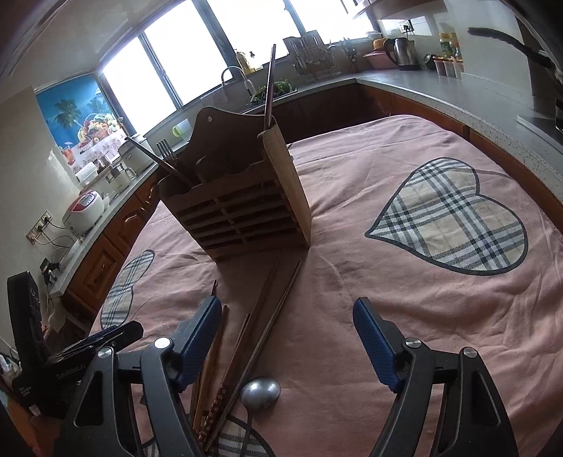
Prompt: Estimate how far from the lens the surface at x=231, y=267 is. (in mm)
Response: around 275 mm

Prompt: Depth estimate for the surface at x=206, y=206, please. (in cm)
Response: around 23.1 cm

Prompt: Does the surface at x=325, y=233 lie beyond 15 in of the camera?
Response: no

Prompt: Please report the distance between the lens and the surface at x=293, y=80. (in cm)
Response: around 140.0 cm

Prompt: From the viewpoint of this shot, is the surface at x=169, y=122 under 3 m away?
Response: yes

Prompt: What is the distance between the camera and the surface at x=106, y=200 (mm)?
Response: around 1123 mm

